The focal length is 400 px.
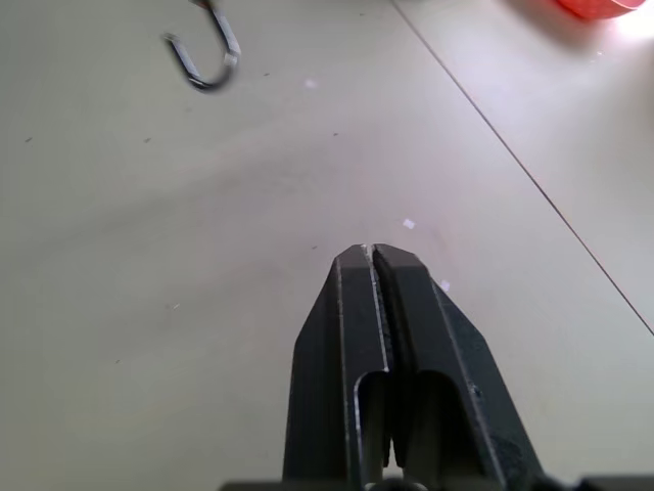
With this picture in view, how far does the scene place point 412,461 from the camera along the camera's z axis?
0.217 ft

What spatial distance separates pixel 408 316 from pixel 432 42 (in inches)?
10.20

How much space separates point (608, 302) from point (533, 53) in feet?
0.600

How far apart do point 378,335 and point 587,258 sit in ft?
0.702

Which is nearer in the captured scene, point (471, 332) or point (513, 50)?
point (471, 332)

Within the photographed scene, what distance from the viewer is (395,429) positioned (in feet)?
0.216

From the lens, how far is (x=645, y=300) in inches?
8.50

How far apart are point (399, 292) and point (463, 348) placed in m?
0.014

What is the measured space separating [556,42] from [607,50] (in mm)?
45

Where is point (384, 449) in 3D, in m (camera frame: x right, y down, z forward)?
(0.010, 0.033, 0.065)

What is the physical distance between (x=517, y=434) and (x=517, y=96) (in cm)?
26.2

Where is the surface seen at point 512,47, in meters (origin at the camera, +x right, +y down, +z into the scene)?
(0.136, -0.141, 0.284)

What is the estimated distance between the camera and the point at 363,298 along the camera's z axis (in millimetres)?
72

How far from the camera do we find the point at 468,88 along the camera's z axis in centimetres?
26.0

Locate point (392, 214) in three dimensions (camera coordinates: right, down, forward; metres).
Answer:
(0.037, -0.016, 0.214)

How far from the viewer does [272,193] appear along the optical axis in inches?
7.90

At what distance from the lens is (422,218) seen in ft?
0.706

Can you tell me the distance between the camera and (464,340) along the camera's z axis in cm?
6.6

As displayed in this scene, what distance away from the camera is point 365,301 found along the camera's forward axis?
0.233 feet

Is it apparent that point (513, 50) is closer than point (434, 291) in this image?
No
